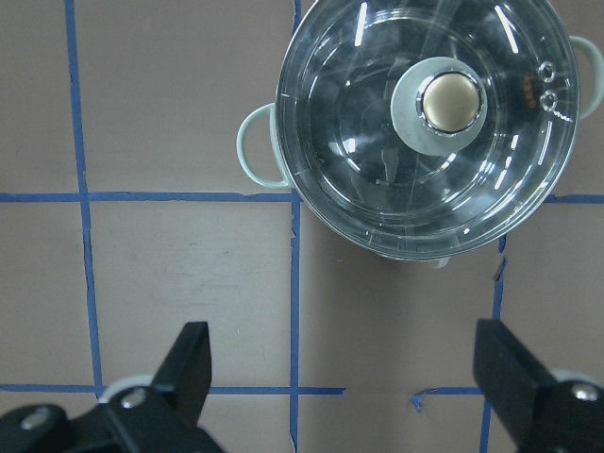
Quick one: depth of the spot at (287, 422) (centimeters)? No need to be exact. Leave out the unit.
54
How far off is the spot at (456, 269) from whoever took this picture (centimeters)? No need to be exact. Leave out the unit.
51
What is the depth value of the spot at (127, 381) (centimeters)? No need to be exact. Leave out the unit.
53
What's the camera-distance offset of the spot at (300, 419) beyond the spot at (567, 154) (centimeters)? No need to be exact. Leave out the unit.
19
